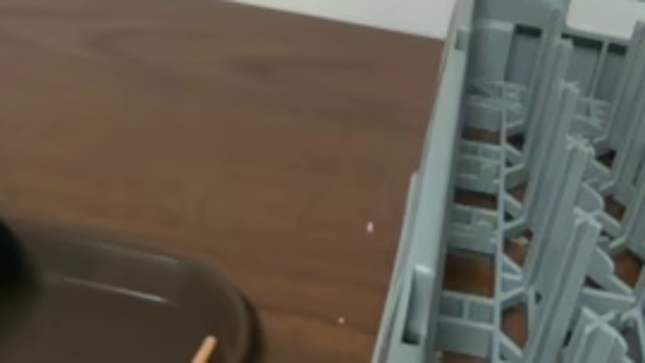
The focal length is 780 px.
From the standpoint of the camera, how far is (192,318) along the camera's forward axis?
13.23 inches

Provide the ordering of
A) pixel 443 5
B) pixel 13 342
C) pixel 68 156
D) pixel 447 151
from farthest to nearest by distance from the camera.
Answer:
pixel 443 5, pixel 68 156, pixel 13 342, pixel 447 151

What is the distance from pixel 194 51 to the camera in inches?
21.53

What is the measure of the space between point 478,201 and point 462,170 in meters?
0.028

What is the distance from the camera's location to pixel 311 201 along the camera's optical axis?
41.5 centimetres

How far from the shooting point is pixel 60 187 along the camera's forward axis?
0.408 metres

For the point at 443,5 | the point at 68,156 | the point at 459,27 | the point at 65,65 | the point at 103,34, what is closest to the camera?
the point at 459,27

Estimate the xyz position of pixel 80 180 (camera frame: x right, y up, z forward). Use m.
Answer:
(-0.120, 0.001, 0.415)

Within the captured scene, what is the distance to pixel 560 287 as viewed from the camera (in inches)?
11.23

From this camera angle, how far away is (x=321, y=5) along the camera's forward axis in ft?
2.016

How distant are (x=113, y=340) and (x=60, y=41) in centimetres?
28.2

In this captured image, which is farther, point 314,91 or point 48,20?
point 48,20

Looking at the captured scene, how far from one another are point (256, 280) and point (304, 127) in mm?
141

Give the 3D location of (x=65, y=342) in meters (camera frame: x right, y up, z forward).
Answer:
(-0.098, -0.062, 0.321)

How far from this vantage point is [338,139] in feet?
1.536

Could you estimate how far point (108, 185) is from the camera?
413 mm

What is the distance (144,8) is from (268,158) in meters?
0.219

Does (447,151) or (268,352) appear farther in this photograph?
(268,352)

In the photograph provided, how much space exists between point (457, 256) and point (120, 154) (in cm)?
19.2

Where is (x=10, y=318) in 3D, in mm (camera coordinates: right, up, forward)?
(-121, -54, 329)

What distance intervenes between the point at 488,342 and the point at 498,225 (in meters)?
0.082

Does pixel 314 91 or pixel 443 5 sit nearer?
pixel 314 91

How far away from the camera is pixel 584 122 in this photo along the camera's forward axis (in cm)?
47.9
